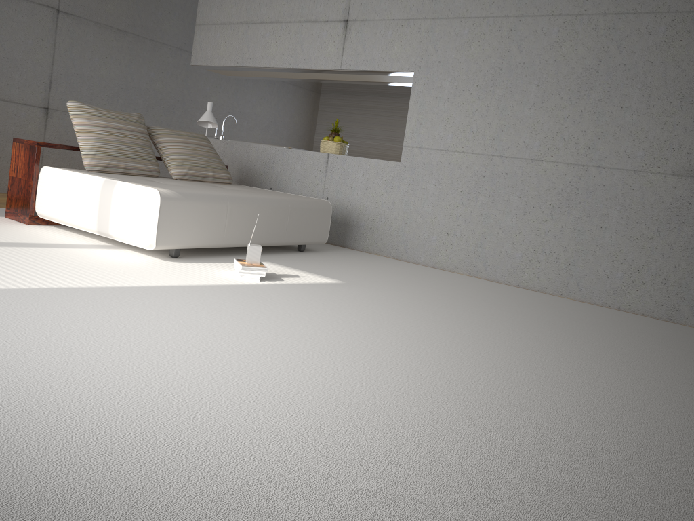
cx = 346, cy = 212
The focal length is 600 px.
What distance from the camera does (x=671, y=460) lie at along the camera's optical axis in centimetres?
209

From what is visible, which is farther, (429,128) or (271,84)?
(271,84)

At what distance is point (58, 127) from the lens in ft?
25.2

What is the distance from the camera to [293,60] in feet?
23.4

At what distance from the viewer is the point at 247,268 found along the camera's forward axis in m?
4.12

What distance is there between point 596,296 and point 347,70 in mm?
3523

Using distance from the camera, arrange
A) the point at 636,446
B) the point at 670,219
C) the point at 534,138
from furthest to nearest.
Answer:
the point at 534,138 > the point at 670,219 > the point at 636,446

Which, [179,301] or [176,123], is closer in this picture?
[179,301]

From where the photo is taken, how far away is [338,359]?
8.79 feet

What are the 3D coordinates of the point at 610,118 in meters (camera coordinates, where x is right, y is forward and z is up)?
(2.27, 5.16, 0.81)

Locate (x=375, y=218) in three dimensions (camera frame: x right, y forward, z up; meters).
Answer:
(0.30, 6.46, -0.07)

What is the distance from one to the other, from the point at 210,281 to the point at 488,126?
3.19 metres

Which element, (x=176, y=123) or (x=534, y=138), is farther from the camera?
(x=176, y=123)

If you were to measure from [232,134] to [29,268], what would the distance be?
269 inches

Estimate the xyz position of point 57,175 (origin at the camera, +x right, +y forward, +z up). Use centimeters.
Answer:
(-240, 495, 31)

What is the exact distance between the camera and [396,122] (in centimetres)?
1102

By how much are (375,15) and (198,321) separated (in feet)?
15.0

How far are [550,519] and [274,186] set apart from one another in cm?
595

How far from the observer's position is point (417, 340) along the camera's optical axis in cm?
320

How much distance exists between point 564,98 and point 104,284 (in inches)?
163

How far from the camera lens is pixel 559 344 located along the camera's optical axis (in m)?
3.56

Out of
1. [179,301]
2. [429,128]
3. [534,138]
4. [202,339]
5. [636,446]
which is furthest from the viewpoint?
[429,128]

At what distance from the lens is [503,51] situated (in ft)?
18.7
